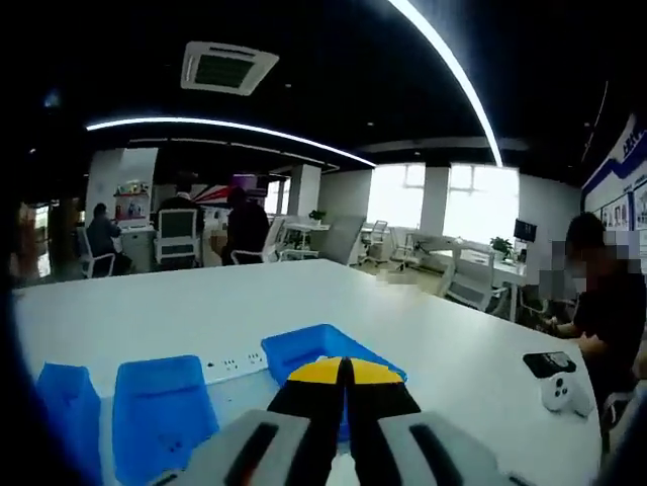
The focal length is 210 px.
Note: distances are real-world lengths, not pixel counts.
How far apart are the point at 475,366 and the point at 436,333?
138 millimetres

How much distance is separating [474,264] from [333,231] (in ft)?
4.121

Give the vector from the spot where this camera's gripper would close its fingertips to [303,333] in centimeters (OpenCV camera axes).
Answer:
(-5.3, 5.8, 19.3)

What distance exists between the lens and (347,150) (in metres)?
4.408

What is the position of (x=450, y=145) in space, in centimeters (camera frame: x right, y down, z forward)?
(208.0, -222.8, 316.4)

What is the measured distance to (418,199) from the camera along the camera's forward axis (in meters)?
4.526

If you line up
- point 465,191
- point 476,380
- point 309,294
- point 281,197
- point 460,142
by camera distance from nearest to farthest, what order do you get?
point 476,380 < point 309,294 < point 460,142 < point 465,191 < point 281,197

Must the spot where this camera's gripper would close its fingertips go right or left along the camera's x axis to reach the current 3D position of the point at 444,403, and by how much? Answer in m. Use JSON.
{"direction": "right", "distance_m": 0.152}

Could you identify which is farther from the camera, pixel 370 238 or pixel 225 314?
pixel 370 238

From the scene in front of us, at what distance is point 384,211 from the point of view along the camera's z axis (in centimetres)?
508.2

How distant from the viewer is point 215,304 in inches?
18.12

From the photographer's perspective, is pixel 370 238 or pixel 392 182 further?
pixel 392 182

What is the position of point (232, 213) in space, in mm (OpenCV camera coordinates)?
(-1027, -485, 1811)

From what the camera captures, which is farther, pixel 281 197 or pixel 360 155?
pixel 281 197

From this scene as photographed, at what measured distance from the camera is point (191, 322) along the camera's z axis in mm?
356

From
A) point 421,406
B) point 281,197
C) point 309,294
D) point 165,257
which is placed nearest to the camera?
point 421,406

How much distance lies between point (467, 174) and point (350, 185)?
308.3cm

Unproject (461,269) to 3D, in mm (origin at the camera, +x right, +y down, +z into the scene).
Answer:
(1123, 54, 1741)

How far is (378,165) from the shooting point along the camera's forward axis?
506.1 centimetres

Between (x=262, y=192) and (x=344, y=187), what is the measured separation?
11.067 ft

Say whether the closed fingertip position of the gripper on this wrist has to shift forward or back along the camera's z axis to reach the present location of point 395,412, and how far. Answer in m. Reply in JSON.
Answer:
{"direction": "back", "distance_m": 0.061}

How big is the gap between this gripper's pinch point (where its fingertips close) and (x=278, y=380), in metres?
0.181

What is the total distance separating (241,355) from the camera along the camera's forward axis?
300mm

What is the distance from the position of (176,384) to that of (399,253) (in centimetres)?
438.7

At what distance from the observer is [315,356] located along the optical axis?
329mm

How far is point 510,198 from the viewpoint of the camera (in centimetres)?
315.7

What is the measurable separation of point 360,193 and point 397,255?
2.117 metres
